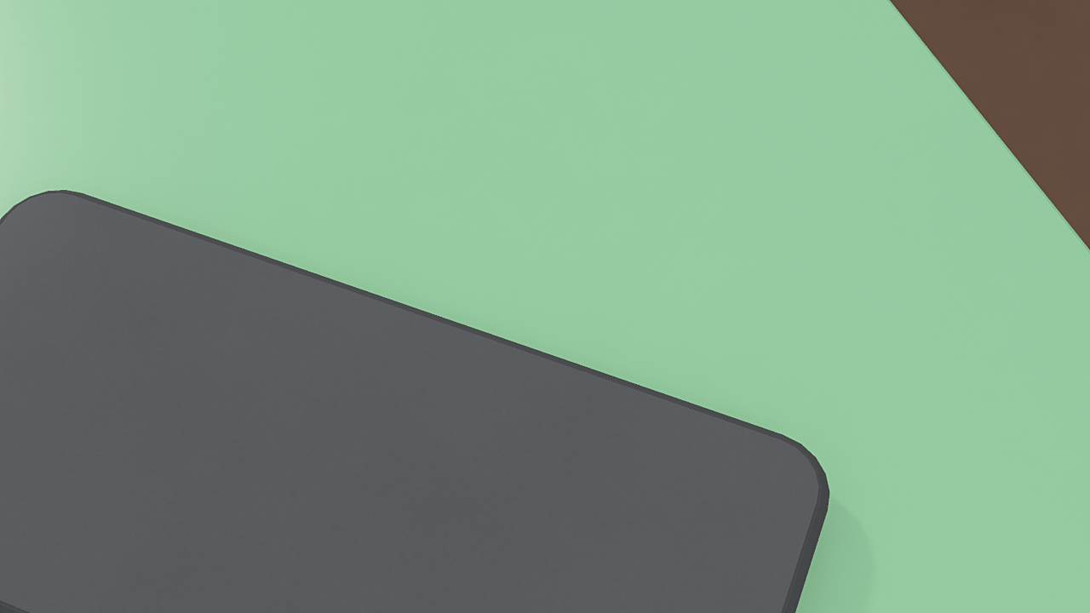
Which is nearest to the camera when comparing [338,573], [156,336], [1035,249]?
[338,573]

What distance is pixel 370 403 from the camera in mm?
222

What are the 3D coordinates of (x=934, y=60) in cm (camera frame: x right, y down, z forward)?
(7.7, -4.9, 27.5)

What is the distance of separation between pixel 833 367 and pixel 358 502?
0.083m

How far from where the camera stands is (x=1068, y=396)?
233mm

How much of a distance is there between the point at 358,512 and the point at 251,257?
0.171 ft

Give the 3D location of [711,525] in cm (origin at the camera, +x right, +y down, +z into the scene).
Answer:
(2.5, 3.3, 21.1)

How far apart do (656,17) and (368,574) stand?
133 mm

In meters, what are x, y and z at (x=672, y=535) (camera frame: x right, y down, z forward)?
(0.019, 0.035, 0.210)

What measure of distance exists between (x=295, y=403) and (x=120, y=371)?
30 millimetres

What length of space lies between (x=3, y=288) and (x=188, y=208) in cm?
3.6

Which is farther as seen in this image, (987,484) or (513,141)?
(513,141)

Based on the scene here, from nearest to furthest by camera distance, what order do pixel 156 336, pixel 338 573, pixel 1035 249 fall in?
pixel 338 573
pixel 156 336
pixel 1035 249

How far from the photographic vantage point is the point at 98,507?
212 mm

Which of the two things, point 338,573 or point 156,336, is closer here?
point 338,573

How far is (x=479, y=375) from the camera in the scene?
8.86 inches

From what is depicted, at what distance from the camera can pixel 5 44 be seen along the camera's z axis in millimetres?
276

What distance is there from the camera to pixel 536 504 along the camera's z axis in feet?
0.698

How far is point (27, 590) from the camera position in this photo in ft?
0.671

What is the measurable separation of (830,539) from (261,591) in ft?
0.289

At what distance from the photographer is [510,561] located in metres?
0.208

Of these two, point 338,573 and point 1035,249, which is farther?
point 1035,249

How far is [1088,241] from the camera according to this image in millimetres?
1283
